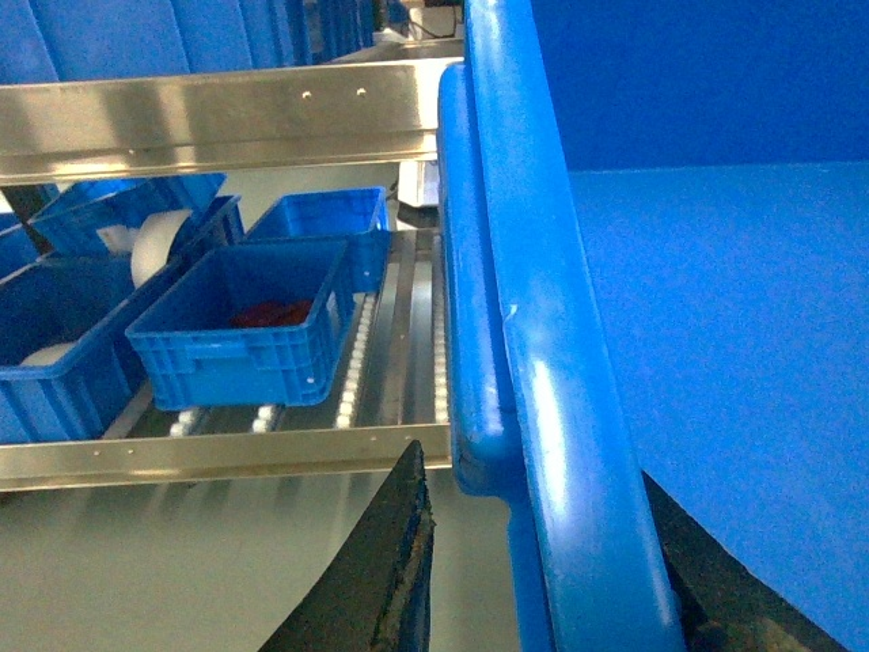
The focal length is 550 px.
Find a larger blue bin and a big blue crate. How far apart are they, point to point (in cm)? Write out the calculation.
Larger blue bin: pixel (683, 306), depth ≈ 27.8 cm
Big blue crate: pixel (200, 360), depth ≈ 94.1 cm
Difference in the image plane ≈ 54.7 cm
Depth difference = 94.1 - 27.8 = 66.3 cm
Straight-line distance = sqrt(difference in the image plane^2 + depth difference^2) = sqrt(54.7^2 + 66.3^2) = 86.0 cm
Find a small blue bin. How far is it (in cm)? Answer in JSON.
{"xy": [91, 218], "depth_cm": 124.6}
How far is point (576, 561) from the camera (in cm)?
6.6
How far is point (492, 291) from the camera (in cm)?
9.4
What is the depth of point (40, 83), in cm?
54.7
